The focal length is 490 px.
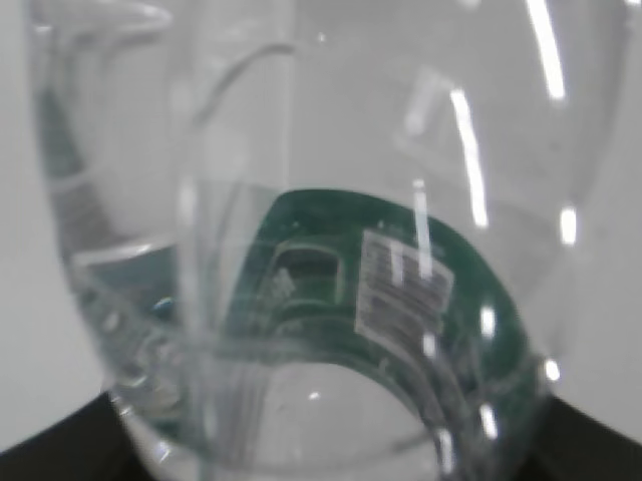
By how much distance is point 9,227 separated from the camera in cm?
30.7

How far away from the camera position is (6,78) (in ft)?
0.96

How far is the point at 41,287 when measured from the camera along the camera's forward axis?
34.6 centimetres

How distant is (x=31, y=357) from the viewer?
339 mm

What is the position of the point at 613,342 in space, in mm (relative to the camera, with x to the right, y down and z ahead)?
(175, 72, 299)

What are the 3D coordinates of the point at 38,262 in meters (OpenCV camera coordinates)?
(-0.196, 0.027, 0.341)

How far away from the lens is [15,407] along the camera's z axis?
0.32m

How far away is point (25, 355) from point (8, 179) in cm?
11.8

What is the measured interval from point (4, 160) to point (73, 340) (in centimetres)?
15.7

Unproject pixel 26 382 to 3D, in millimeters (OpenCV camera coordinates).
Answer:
(-200, 108, 334)

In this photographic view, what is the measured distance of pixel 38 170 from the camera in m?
0.33

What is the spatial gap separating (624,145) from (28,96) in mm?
380

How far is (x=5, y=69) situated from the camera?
0.29m

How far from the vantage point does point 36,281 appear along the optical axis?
34.0 centimetres

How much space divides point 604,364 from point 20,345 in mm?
368

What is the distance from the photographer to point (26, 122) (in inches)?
12.48
